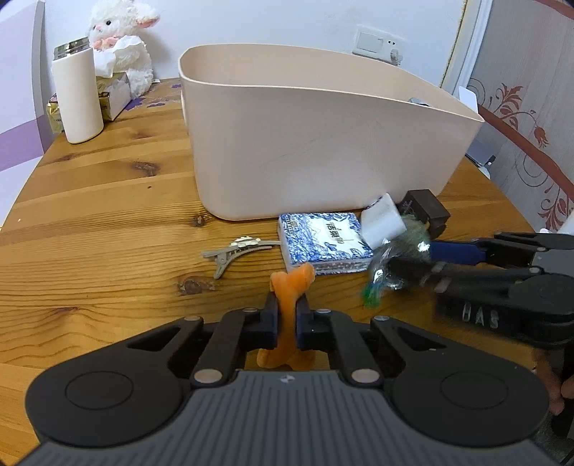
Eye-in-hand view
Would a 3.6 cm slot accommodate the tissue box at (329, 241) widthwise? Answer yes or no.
No
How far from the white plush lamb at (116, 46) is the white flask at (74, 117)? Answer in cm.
17.9 cm
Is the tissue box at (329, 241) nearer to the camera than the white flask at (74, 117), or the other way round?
The tissue box
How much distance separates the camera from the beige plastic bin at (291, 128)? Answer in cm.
15.1 cm
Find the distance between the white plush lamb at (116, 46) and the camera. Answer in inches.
12.1 in
